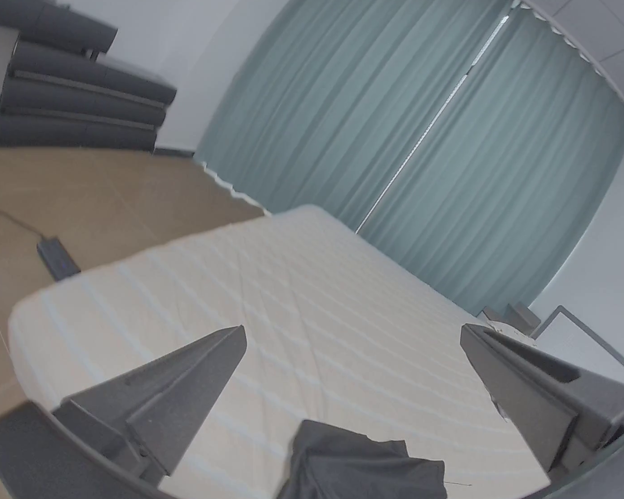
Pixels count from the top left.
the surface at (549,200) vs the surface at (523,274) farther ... The surface at (523,274)
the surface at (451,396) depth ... 0.56 meters
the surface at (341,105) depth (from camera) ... 1.51 meters
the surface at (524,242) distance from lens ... 1.37 meters
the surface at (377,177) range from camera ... 1.59 meters
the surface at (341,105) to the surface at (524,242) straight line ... 1.82 meters
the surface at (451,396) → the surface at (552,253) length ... 1.79 meters
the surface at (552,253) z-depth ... 1.31 meters
